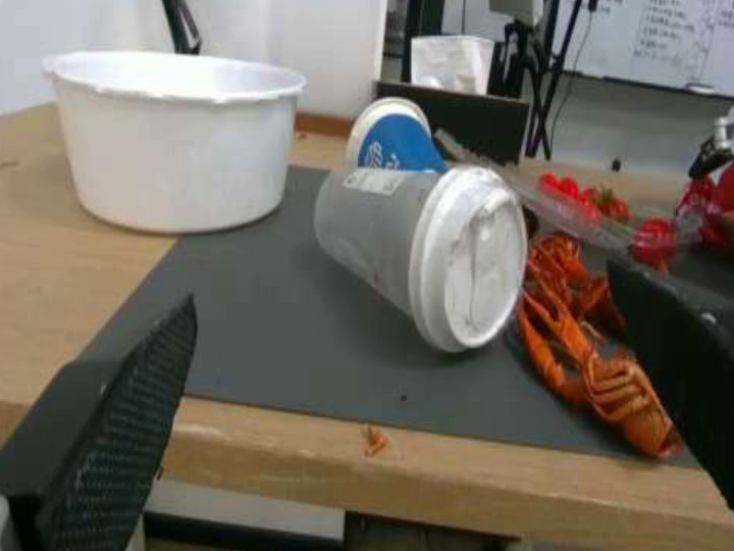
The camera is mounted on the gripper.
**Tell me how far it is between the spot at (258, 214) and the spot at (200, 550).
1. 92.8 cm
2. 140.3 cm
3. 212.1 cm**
1

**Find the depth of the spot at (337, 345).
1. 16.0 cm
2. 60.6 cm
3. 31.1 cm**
3

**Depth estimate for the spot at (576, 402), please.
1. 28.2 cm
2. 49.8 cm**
1

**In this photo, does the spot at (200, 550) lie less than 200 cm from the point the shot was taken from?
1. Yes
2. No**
1

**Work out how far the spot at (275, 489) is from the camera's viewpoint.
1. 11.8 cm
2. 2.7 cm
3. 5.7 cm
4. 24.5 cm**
4

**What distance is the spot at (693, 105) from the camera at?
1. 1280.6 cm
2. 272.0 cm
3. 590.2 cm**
2

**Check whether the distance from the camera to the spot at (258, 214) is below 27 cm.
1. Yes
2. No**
2

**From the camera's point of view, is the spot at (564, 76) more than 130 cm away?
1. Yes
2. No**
1

